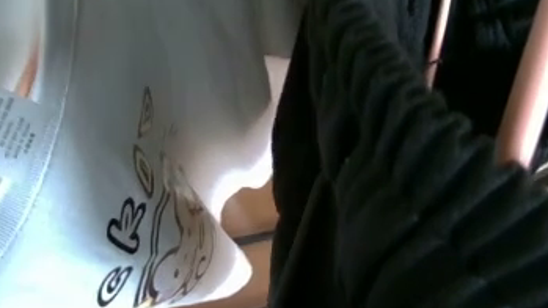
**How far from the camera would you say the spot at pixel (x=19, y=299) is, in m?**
~0.238 m

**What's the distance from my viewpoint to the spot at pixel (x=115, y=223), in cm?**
~30.0 cm

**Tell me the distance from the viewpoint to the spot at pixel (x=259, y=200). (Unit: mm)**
~1222 mm

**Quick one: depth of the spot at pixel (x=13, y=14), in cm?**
~19.0 cm

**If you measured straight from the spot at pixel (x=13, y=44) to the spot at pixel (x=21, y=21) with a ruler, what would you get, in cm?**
~0.9 cm

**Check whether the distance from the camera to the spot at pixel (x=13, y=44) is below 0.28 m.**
yes

